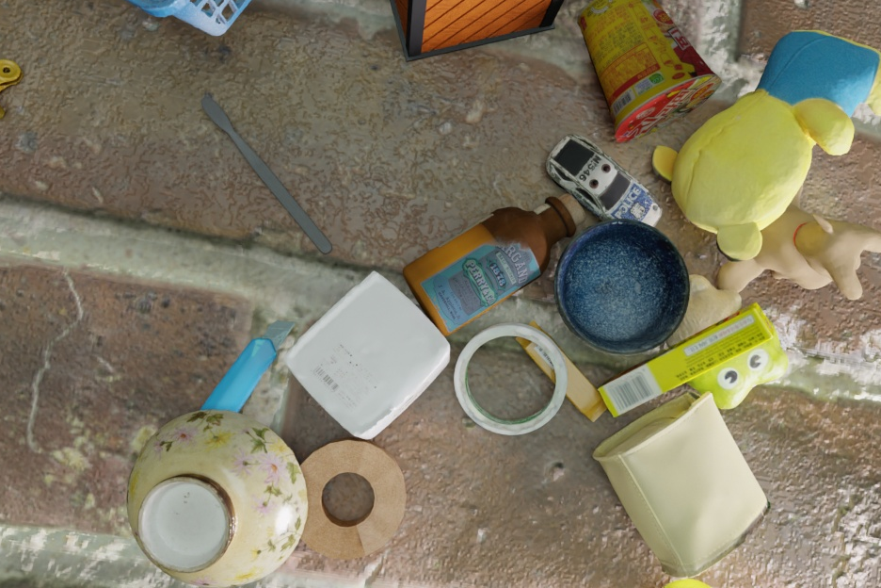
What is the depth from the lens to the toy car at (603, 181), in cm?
75.8
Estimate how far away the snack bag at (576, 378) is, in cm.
74.4
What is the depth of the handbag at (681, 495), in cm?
72.0
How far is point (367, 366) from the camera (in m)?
0.670
